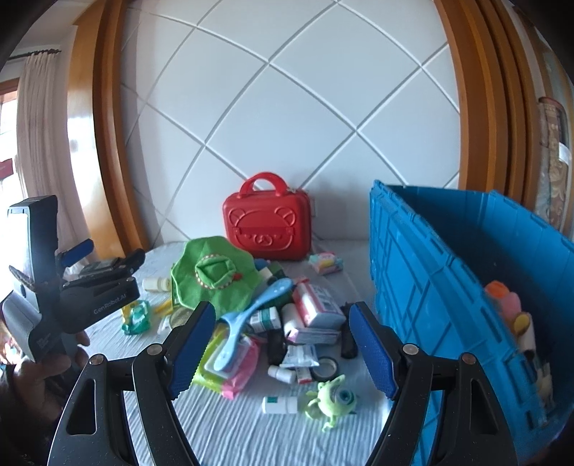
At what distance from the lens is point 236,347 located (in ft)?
1.355

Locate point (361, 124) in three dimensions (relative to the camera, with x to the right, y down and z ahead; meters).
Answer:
(0.282, -0.430, 0.670)

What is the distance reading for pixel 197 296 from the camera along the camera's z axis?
462 mm

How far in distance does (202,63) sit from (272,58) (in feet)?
0.961

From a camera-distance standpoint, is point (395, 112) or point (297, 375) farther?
point (395, 112)

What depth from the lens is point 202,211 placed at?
3.043 feet

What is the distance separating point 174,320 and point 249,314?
7.68 inches

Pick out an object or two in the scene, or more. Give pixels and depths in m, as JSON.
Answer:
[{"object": "blue crate", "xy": [448, 272], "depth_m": 0.163}, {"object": "green one-eyed plush monster", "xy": [331, 396], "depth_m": 0.284}, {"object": "light-blue paddle brush", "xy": [235, 322], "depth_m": 0.451}, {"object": "red bear-faced case", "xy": [267, 229], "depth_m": 0.703}]

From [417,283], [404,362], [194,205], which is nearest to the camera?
[404,362]

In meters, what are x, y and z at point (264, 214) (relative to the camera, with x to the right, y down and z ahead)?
(-0.058, -0.093, 0.684)

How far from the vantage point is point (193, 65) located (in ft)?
2.051

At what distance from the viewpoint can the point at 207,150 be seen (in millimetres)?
799

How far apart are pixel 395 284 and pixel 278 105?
2.317ft

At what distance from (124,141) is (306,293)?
1046 mm

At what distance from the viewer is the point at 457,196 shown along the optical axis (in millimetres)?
438

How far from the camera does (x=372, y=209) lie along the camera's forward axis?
46.9 cm

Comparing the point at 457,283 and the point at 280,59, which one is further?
the point at 280,59

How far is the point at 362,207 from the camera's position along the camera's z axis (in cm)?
81.3
